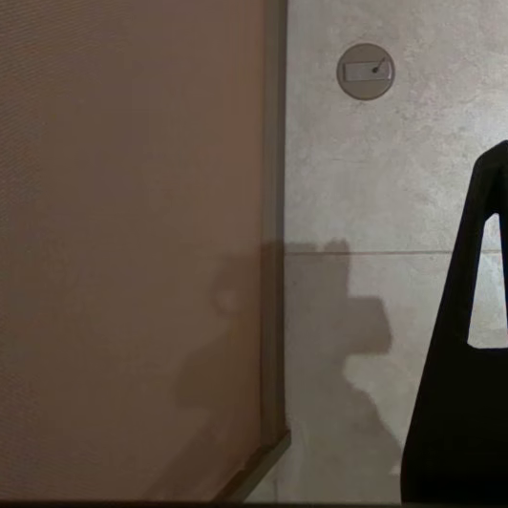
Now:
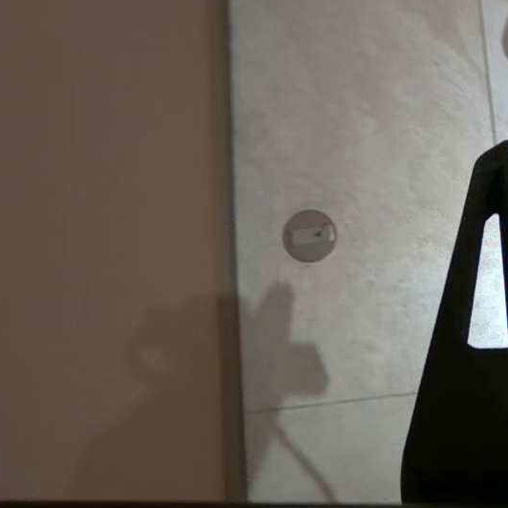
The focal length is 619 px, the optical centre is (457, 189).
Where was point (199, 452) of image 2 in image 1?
[233, 275]
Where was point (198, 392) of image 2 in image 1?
[235, 213]
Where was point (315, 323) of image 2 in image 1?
[366, 166]
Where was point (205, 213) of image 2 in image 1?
[253, 21]
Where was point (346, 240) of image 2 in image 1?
[404, 79]
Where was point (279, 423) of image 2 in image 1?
[321, 268]
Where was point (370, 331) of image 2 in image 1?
[424, 181]
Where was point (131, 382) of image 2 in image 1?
[164, 189]
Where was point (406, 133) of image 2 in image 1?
out of view
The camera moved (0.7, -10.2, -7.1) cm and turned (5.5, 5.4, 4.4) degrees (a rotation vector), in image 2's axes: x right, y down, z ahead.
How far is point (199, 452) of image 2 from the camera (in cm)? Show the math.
Same point in image 1: (233, 275)
Lens distortion: small
Corrected for the turn = (233, 275) rotated by (-5.5, -5.4, -4.4) degrees = (169, 362)
Parallax in y = 362 - 452 = -90 px
Pixels from centre = 362 - 189 = 173 px
Depth = (focal length * move down - pixels from centre * move ahead) / parallax = (619 * (-10.2) - 173 * (-7.1)) / (-90) = (-6313.8 - (-1228.3)) / (-90) = -5085.5 / (-90) = 56.5 cm
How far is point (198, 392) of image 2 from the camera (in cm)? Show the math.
Same point in image 1: (235, 213)
Lens distortion: small
Corrected for the turn = (235, 213) rotated by (-5.5, -5.4, -4.4) degrees = (169, 295)
Parallax in y = 295 - 392 = -97 px
Pixels from centre = 295 - 189 = 106 px
Depth = (focal length * move down - pixels from centre * move ahead) / parallax = (619 * (-10.2) - 106 * (-7.1)) / (-97) = (-6313.8 - (-752.6)) / (-97) = -5561.2 / (-97) = 57.3 cm
